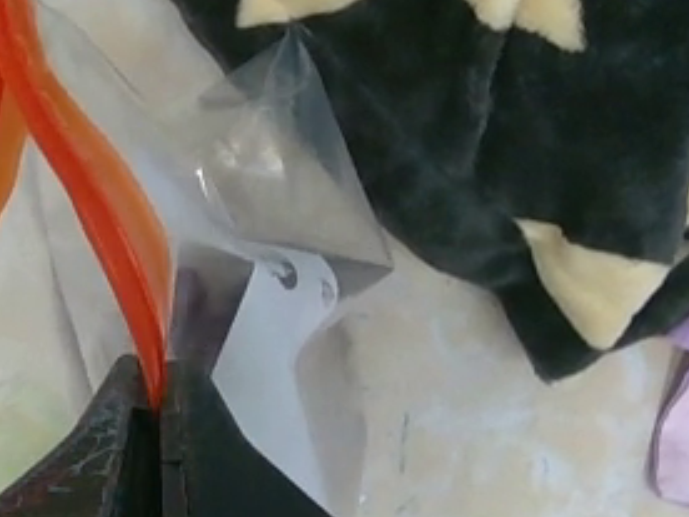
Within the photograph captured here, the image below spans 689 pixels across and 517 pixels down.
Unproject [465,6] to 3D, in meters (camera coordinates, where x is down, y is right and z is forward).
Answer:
(-0.072, 0.034, 0.284)

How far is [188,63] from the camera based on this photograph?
374 millimetres

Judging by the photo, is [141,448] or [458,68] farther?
[458,68]

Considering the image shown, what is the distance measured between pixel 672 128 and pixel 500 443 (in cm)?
16.8

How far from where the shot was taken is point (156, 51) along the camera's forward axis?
1.212ft

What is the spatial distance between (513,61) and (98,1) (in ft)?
0.530

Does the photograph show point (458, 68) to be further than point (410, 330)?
No

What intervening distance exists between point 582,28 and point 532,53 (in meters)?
0.015

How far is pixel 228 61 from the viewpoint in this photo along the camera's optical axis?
0.335 meters

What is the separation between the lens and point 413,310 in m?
0.410

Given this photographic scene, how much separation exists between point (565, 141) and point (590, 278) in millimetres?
65

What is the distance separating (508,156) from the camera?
326mm

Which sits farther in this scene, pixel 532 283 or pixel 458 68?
pixel 532 283

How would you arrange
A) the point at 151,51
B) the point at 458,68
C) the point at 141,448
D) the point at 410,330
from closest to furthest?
1. the point at 141,448
2. the point at 458,68
3. the point at 151,51
4. the point at 410,330

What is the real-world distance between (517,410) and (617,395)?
48mm

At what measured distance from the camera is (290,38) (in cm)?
32.5

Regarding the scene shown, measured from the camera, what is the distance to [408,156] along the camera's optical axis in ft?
1.128

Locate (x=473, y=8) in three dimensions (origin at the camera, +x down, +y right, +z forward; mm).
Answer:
(-70, 35, 283)

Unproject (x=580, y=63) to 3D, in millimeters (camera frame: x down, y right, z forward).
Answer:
(-56, 66, 293)

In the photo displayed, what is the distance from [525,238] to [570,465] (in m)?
0.124

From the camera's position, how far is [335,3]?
30.8 centimetres

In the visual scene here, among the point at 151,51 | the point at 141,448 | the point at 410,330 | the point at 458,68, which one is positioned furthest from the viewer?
the point at 410,330

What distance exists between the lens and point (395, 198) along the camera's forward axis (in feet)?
1.166
